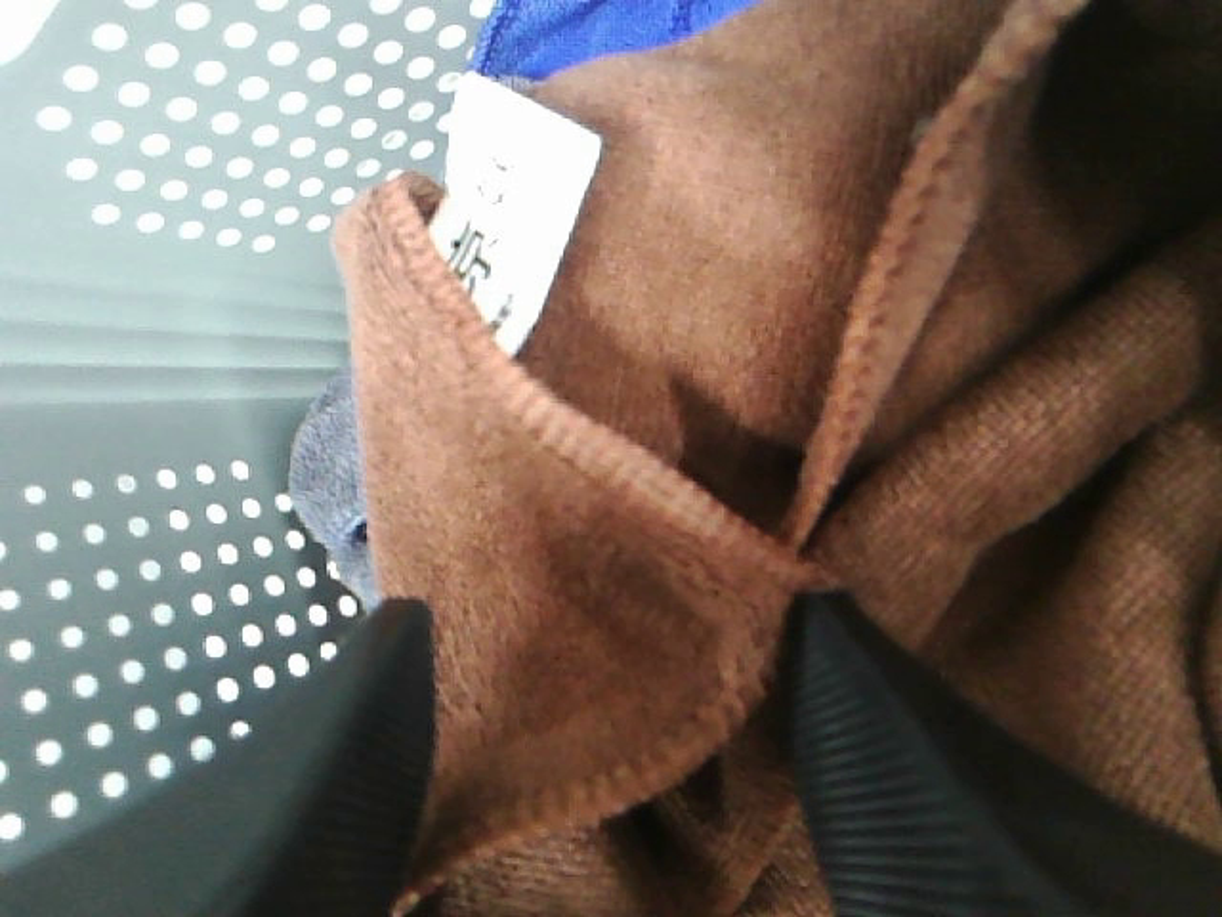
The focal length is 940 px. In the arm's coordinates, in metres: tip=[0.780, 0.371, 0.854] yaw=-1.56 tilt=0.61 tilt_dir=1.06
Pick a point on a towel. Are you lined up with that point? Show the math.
Towel: pixel (650, 459)
Going straight down, the gripper lands at: (607, 664)
Gap right in the image ≈ 0.006 m
Gap up in the image ≈ 0.028 m
Image right, in the arm's axes = (cos(yaw), sin(yaw)) = (cos(-1.56), sin(-1.56)) = (0.011, -1.000)
Image up, in the arm's axes = (-sin(yaw), cos(yaw)) = (1.000, 0.011)
Move = gap right × image right + gap up × image up = 0.006 × (0.011, -1.000) + 0.028 × (1.000, 0.011) = (0.028, -0.006) m
New position = tip + move = (0.780, 0.371) + (0.028, -0.006) = (0.808, 0.365) m
Distance to move = √(0.028² + (-0.006)²) = 0.029 m
Lined up (within 0.02 m)? 0.029 ≥ 0.02, so no
